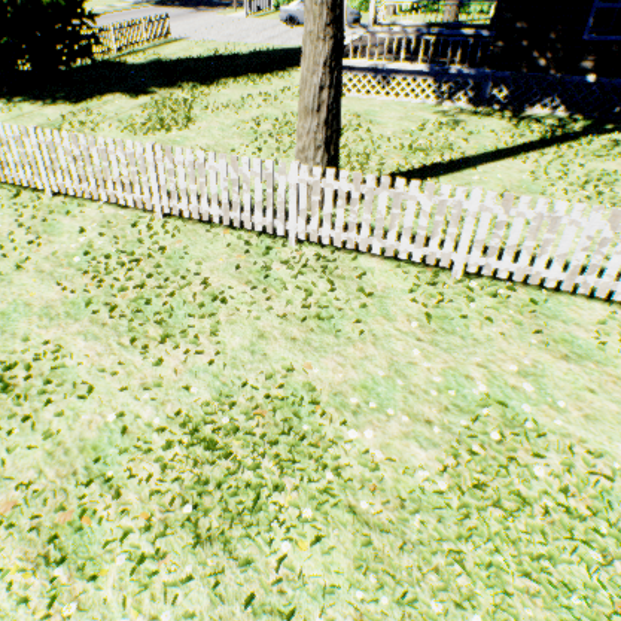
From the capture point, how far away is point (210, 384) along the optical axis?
5276 millimetres

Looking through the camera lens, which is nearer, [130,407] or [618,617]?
[618,617]

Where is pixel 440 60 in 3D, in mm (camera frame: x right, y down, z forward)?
(4103, -8051, 14977)

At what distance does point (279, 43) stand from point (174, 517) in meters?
24.5

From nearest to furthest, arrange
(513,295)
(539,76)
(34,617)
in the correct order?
1. (34,617)
2. (513,295)
3. (539,76)

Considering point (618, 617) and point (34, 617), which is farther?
point (618, 617)

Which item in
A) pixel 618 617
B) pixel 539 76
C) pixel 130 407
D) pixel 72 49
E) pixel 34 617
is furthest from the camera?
pixel 72 49

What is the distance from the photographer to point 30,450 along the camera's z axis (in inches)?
177

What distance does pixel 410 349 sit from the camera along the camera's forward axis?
591cm

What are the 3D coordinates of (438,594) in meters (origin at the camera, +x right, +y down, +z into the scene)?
(0.90, 2.03, 3.85)

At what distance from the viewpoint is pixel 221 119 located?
12807 mm

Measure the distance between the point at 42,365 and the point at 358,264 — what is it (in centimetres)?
450

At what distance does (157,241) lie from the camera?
7472 mm

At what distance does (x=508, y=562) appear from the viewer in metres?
4.12

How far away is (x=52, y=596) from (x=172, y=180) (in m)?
5.85

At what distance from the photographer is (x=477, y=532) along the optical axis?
13.9 feet

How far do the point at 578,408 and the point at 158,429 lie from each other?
4.28m

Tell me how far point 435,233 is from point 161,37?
2360 centimetres

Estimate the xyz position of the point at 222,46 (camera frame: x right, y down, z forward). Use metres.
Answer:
(-4.43, -13.29, 22.31)

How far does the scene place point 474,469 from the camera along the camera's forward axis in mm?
4718

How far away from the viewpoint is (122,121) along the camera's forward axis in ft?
41.1

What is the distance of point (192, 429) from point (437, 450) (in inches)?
92.4

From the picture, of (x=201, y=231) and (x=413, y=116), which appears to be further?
(x=413, y=116)
